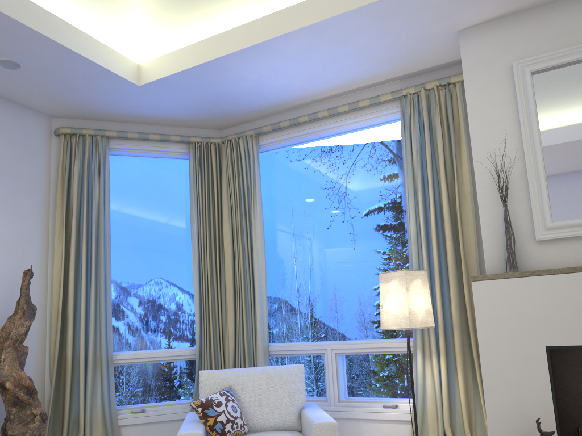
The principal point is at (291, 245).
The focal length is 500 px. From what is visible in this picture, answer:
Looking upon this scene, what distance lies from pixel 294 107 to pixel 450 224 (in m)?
1.44

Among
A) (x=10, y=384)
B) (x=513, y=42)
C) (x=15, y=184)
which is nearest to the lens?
(x=513, y=42)

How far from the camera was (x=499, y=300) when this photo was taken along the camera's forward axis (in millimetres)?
2431

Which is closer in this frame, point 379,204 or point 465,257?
point 465,257

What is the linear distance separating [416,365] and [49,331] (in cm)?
239

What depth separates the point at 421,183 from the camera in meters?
3.09

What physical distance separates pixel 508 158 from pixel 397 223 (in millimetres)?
883

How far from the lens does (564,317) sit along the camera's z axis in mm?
2293

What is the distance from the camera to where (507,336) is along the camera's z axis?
7.86 feet

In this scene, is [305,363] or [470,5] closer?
[470,5]

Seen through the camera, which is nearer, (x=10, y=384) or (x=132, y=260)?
(x=10, y=384)

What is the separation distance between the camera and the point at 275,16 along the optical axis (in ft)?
9.09

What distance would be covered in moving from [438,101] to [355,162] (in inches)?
26.7

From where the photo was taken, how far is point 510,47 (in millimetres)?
2644

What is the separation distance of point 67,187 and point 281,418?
213 cm

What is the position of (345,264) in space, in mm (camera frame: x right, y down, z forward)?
(374, 132, 3434)

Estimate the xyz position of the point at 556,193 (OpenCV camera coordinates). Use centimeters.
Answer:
(129, -25, 245)

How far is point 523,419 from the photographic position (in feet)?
7.62

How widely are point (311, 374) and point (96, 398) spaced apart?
4.70 feet

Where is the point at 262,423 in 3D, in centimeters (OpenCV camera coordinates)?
(-16, 102, 286)

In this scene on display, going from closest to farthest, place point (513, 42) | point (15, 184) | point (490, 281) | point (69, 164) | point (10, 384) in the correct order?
point (490, 281) < point (513, 42) < point (10, 384) < point (15, 184) < point (69, 164)

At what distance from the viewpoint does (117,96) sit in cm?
333

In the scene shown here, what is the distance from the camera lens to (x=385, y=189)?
3.37m
